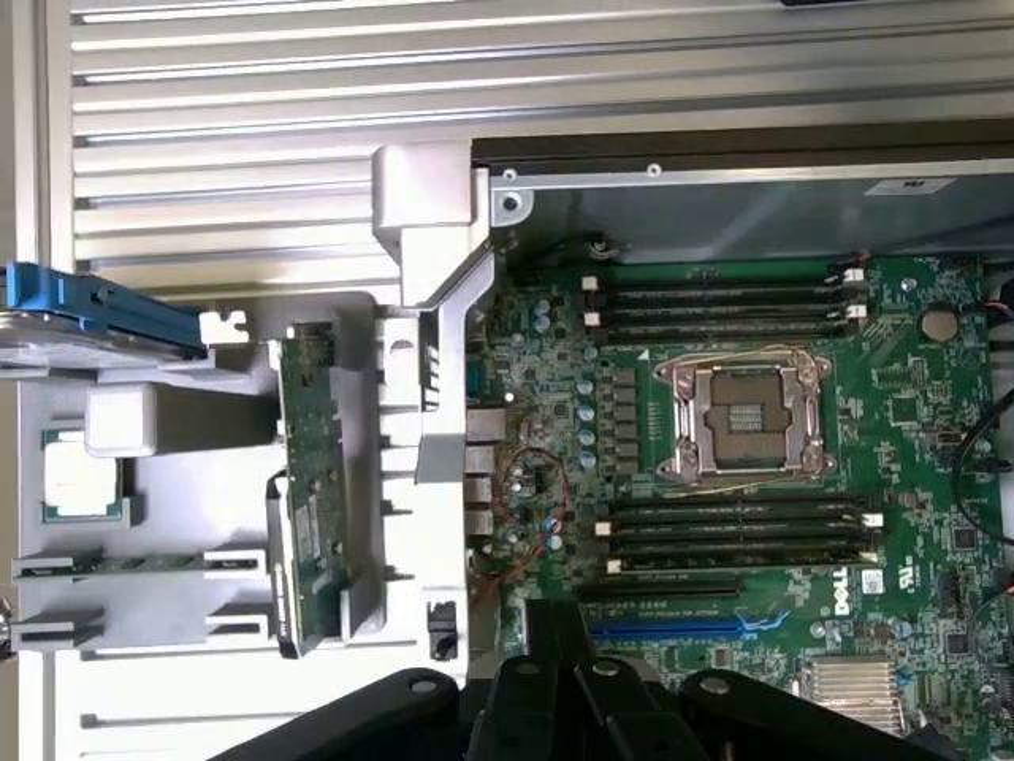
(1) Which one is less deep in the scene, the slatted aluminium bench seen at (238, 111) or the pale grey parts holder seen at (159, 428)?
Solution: the pale grey parts holder
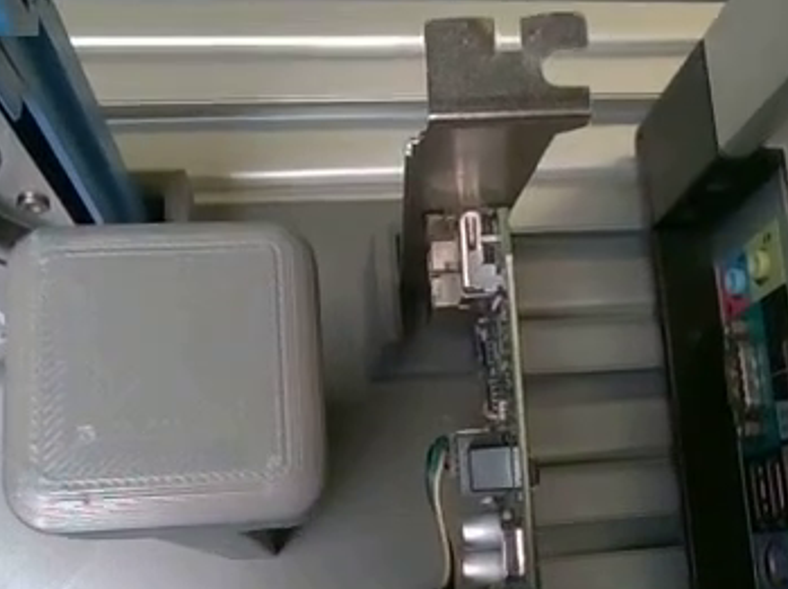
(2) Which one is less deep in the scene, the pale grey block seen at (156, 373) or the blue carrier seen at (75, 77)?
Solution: the pale grey block
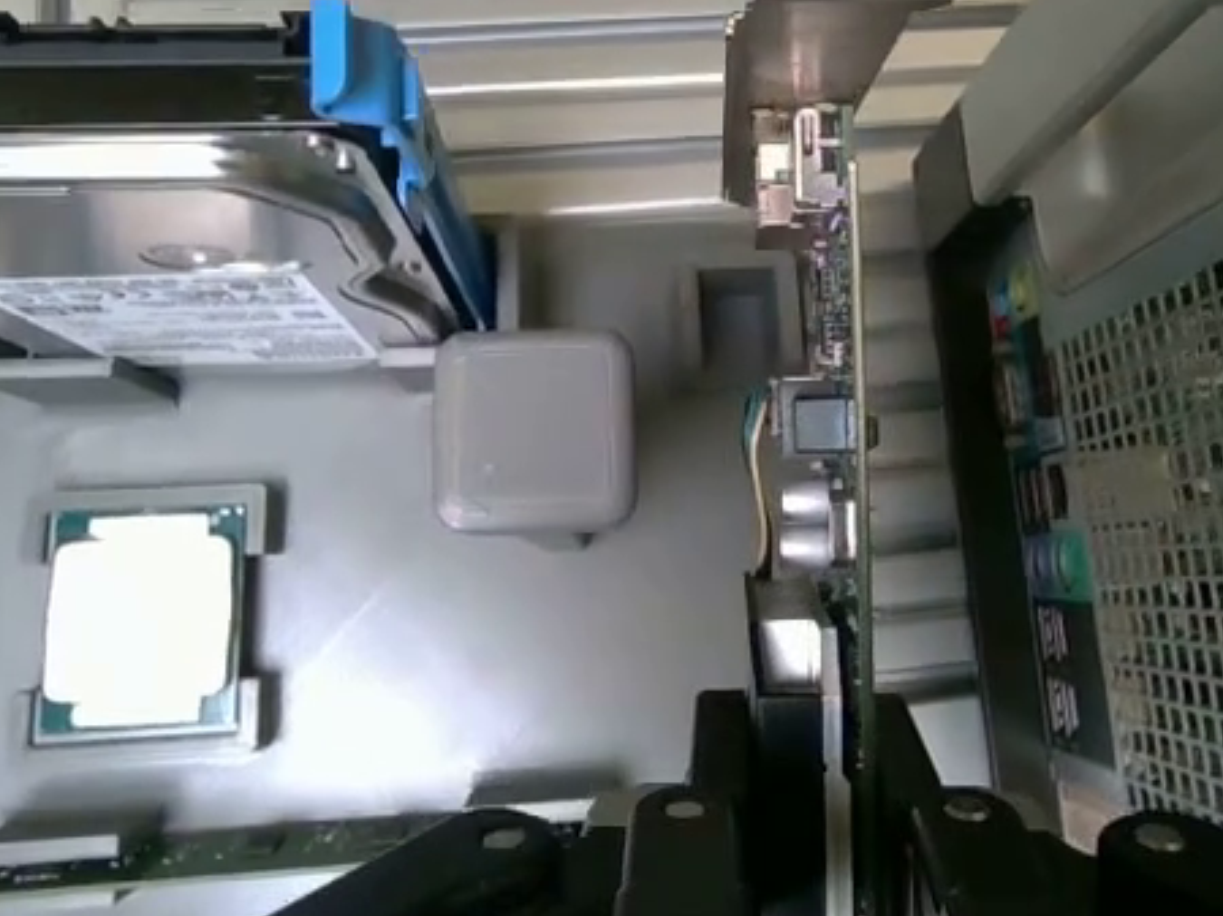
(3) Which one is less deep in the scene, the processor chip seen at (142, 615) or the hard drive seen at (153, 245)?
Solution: the hard drive
